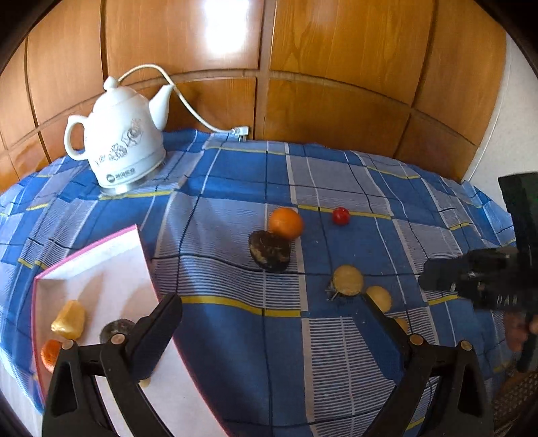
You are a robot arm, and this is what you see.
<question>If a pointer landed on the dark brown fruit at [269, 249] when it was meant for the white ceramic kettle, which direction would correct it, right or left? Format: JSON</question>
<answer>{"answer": "left"}</answer>
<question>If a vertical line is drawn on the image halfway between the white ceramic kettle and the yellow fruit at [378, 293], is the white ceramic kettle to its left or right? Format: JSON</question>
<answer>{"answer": "left"}</answer>
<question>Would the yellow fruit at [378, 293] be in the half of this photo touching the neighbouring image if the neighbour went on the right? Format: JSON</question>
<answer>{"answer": "yes"}</answer>
